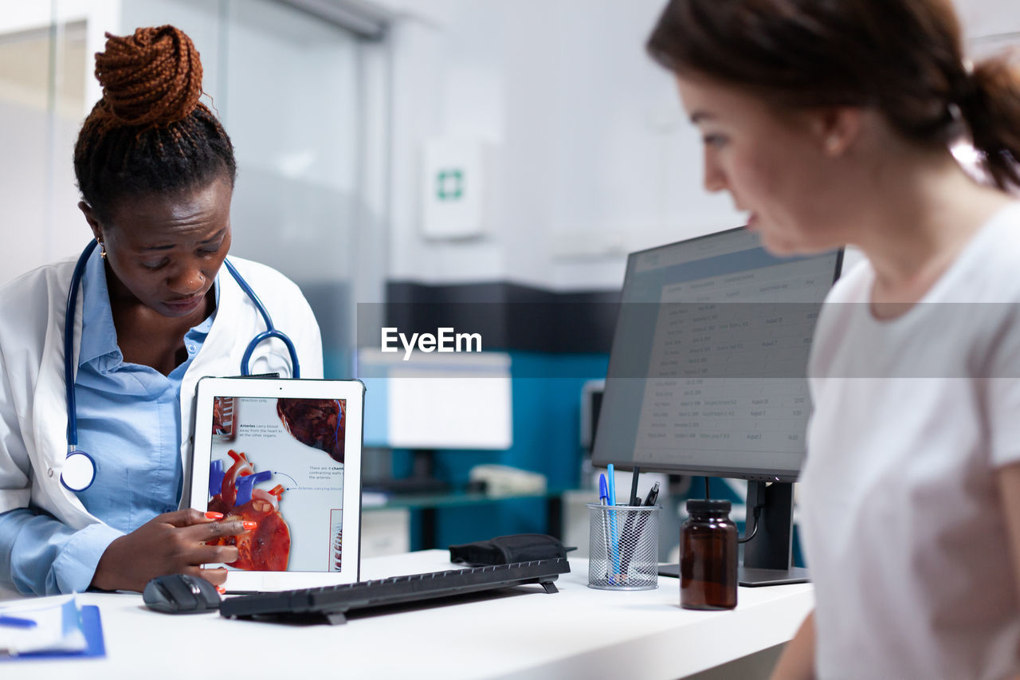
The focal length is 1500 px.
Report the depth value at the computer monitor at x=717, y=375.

Approximately 1.846 m.

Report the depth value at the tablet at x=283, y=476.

Approximately 1.723 m.

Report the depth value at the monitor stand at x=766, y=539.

Approximately 1.850 m.

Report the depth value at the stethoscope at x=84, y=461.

Approximately 1.795 m.

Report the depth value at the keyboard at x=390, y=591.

Approximately 1.525 m.

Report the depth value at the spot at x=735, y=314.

Approximately 1.840 m.

